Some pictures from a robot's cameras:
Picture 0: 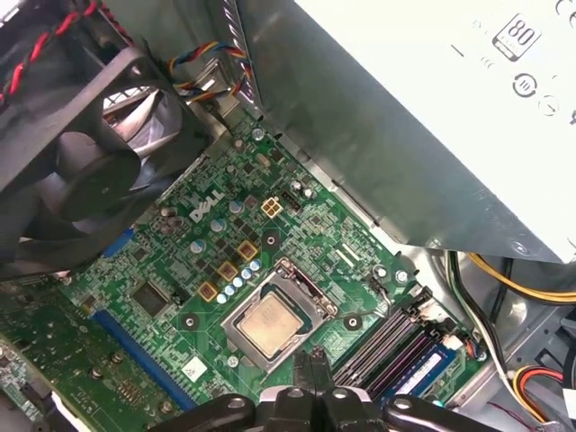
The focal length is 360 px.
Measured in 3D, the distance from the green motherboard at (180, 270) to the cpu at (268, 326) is 6.7 centimetres.
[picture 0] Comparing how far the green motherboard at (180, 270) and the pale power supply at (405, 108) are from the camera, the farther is the green motherboard.
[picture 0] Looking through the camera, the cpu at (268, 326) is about 22.3 centimetres away.
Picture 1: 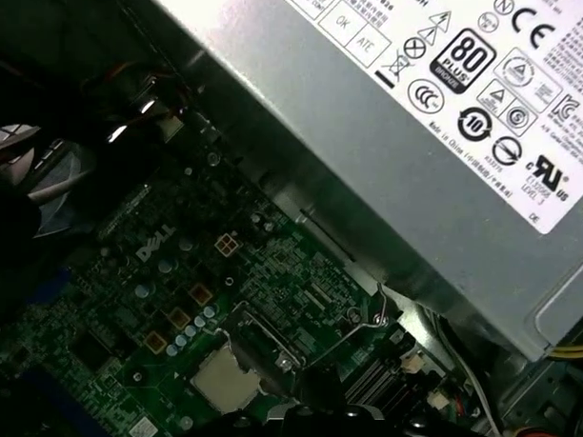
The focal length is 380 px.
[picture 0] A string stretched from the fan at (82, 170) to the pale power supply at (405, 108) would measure 10.5 centimetres.
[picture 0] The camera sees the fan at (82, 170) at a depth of 12.0 centimetres.
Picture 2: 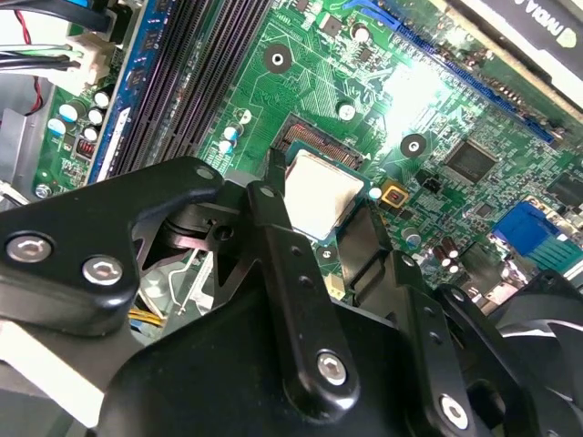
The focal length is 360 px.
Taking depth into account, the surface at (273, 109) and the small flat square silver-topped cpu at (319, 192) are 4.6 centimetres apart.
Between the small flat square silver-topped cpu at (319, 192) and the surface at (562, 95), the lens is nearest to the surface at (562, 95).
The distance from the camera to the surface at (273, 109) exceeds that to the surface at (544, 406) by 7.8 centimetres.
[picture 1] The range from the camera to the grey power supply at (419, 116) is 7.4 centimetres.
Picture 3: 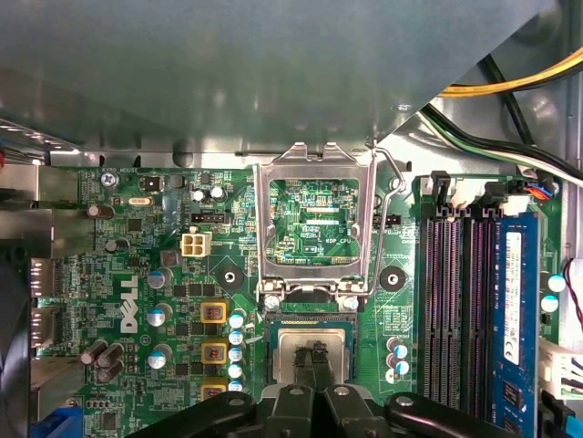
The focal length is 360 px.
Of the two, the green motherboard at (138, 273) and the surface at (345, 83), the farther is the green motherboard at (138, 273).
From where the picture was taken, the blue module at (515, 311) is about 14.6 centimetres away.
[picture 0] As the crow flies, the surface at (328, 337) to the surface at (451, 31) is 18.5 centimetres.
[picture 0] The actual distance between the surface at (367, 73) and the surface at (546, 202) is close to 5.7 centimetres.
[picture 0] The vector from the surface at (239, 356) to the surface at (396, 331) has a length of 10.1 centimetres.
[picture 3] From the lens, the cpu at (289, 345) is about 15.9 centimetres away.
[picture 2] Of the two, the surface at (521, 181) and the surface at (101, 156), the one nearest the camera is the surface at (101, 156).
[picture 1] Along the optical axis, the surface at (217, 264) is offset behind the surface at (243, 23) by 13.5 centimetres.
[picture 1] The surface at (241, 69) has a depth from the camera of 7.6 centimetres.
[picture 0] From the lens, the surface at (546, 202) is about 9.1 centimetres away.
